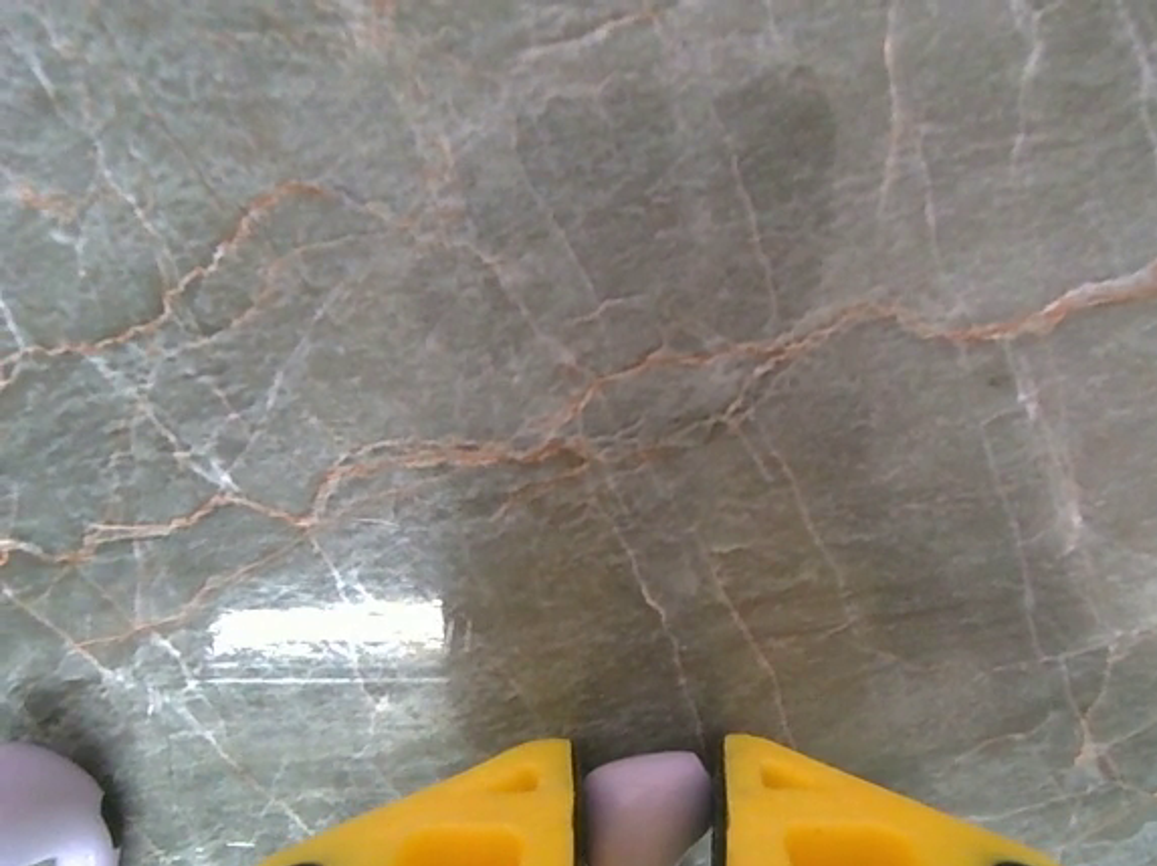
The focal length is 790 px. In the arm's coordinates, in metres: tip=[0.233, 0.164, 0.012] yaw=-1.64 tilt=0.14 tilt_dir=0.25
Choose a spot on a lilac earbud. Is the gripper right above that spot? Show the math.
Lilac earbud: at (643, 806)
Where the gripper would land: (657, 774)
Offset right in the image ~ -0.001 m
Offset up in the image ~ 0.000 m
Image right, in the arm's axes = (cos(yaw), sin(yaw)) = (cos(-1.64), sin(-1.64)) = (-0.069, -0.998)
Image up, in the arm's axes = (-sin(yaw), cos(yaw)) = (0.998, -0.069)
Move = offset right * image right + offset up * image up = -0.001 * (-0.069, -0.998) + 0.000 * (0.998, -0.069) = (0.000, 0.001) m
New position = tip + move = (0.233, 0.164) + (0.000, 0.001) = (0.233, 0.165) m
Distance to move = sqrt(0.000**2 + 0.001**2) = 0.001 m
Lined up (within 0.02 m)? 0.001 < 0.02, so yes
